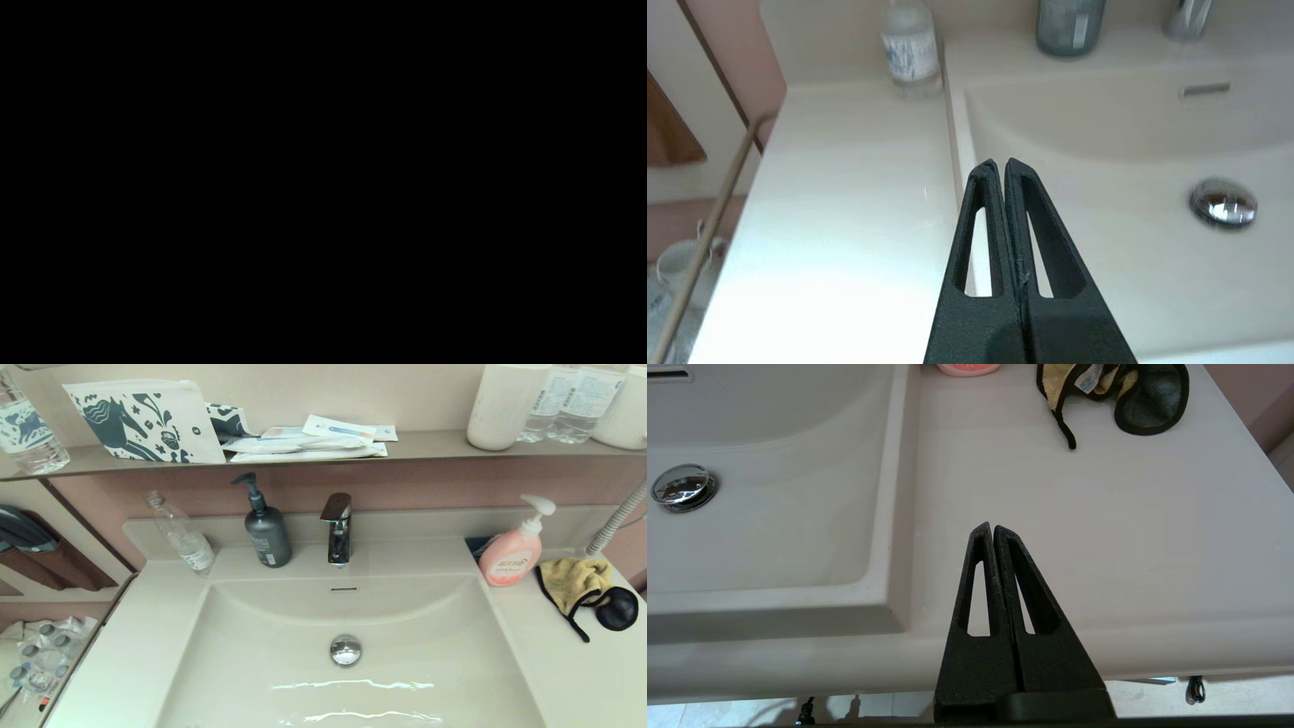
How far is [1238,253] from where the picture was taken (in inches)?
17.63

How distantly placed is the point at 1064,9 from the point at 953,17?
148 mm

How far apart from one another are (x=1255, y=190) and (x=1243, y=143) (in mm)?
69

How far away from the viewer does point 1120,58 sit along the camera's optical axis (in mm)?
498

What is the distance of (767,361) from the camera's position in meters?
0.292

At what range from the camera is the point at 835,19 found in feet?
1.659

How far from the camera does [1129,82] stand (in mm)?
489

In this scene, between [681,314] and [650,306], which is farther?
[650,306]

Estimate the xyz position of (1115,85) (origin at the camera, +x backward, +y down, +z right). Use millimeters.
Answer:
(-489, -115, 174)

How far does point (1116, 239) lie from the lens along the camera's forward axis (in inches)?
17.92

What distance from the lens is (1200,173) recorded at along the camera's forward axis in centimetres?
53.8

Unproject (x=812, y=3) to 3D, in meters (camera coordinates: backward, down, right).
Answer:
(-0.489, -0.216, -0.191)

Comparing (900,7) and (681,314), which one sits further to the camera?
(900,7)

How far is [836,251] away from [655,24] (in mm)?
372

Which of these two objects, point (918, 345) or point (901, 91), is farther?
point (901, 91)

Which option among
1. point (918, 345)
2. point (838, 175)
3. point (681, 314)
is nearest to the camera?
point (918, 345)

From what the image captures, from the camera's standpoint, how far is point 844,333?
0.309 meters

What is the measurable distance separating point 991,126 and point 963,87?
0.057 m

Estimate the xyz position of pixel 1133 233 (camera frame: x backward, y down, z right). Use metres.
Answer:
(-0.464, 0.060, 0.187)

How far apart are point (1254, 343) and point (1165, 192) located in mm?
197

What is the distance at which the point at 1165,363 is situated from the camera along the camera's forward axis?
24.2 cm

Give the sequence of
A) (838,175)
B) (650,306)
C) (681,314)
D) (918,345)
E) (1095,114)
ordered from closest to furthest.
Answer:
(918,345)
(681,314)
(838,175)
(1095,114)
(650,306)

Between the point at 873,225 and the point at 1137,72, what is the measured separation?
35.1cm
